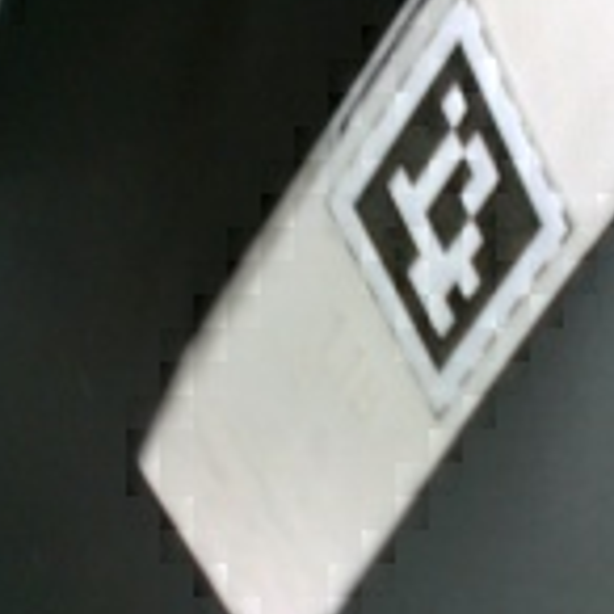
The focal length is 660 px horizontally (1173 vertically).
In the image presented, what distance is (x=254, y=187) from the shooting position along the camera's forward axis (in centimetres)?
12.7

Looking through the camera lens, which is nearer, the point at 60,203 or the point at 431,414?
the point at 431,414

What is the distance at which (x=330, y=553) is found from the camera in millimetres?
104

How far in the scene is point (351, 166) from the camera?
9.4 centimetres

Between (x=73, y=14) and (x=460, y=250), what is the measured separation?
0.074m

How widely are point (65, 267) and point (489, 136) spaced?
82mm

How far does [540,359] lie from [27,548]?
0.350 feet

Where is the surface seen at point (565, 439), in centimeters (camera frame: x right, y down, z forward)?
(5.2, 1.5, 13.0)

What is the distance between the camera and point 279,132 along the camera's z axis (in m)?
0.125

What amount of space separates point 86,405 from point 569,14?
3.86 inches

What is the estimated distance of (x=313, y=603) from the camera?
106 millimetres

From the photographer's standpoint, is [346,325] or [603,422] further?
[603,422]

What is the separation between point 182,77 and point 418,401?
0.056 m

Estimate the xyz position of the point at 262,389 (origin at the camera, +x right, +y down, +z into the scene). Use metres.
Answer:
(-0.007, 0.007, 0.101)

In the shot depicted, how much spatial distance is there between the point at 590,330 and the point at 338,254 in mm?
59

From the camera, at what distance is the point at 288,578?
105 millimetres

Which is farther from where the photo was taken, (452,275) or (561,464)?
(561,464)

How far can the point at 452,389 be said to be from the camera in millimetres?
99

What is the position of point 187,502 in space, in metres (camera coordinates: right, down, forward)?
(-0.019, 0.017, 0.105)

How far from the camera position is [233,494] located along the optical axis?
104 mm

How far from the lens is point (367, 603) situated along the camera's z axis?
139 mm
